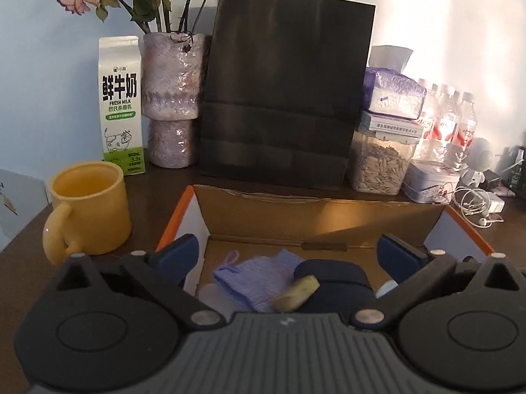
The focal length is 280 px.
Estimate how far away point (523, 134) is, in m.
0.594
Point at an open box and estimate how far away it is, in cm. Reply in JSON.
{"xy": [320, 213], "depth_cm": 31.9}
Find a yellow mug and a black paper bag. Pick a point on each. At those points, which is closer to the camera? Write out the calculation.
Yellow mug: pixel (89, 206), depth ≈ 22.8 cm
Black paper bag: pixel (286, 90), depth ≈ 43.8 cm
Depths: 22.8 < 43.8
Answer: yellow mug
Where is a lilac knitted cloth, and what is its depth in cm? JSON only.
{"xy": [257, 279], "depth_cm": 19.6}
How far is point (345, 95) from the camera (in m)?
0.433
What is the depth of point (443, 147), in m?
0.551
